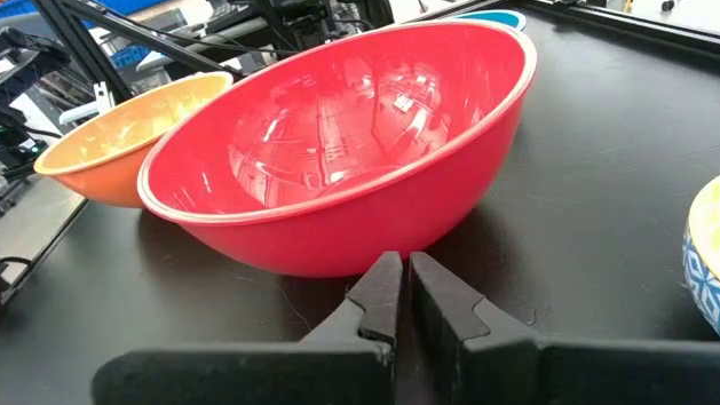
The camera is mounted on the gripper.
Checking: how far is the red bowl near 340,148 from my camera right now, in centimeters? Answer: Its depth is about 35.0 centimeters.
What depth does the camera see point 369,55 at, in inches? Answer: Depth: 13.6 inches.
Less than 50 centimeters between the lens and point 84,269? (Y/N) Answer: Y.
